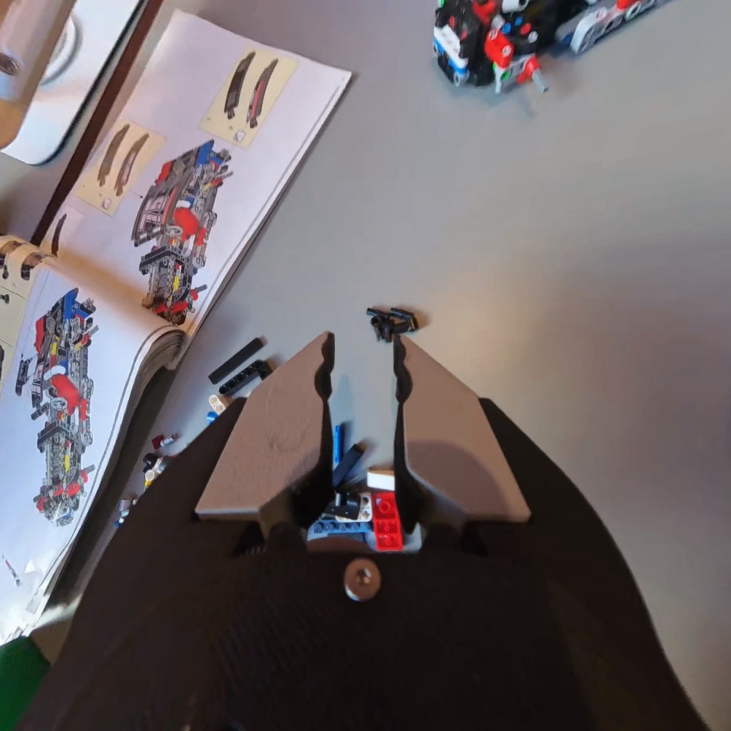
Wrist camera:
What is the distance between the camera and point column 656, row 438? ~17.0 cm
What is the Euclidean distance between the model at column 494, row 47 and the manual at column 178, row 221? ~25.6 cm
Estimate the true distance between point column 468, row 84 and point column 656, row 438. ~26.4 cm
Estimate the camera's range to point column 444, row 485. ~6.9 cm
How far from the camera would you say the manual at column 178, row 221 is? ~25.3 cm
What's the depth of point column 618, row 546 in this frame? ~16.7 cm
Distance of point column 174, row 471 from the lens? ~7.2 cm
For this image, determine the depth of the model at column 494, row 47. ~19.2 cm
